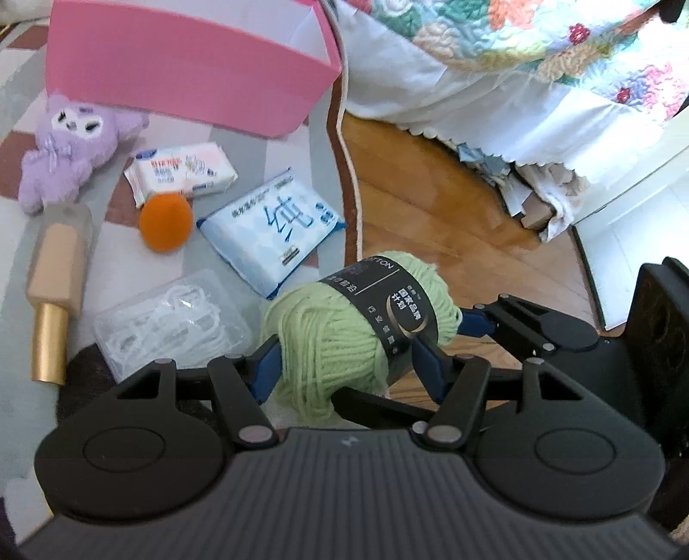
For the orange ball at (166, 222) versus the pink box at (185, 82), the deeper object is the pink box.
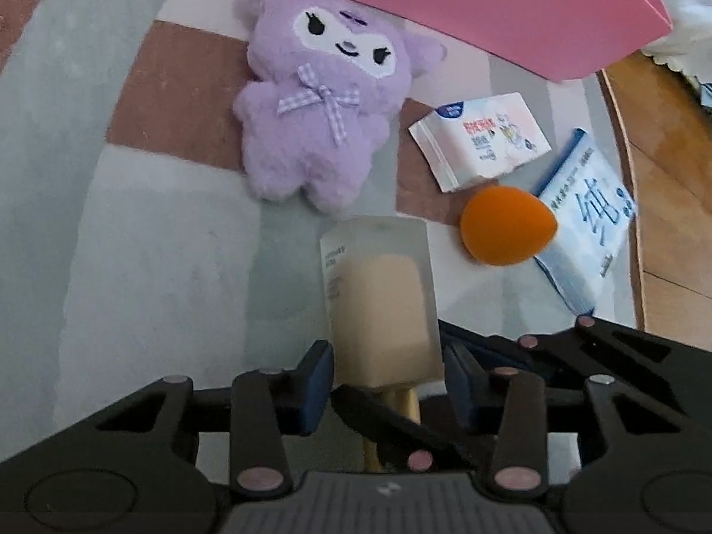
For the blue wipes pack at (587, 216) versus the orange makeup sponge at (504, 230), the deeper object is the blue wipes pack.
